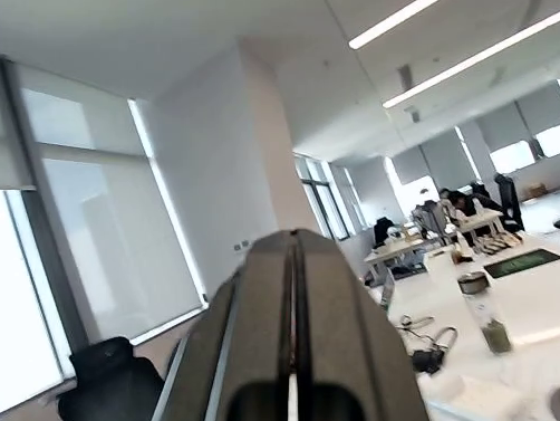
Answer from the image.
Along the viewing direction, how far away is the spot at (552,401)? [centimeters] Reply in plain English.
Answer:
Along the camera's viewing axis, the spot at (552,401) is 43.4 centimeters out.
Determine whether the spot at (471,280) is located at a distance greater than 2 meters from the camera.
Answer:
No
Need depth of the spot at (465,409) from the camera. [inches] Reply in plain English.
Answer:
The spot at (465,409) is at a depth of 22.4 inches.
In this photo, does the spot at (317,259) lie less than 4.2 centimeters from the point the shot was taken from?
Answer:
No
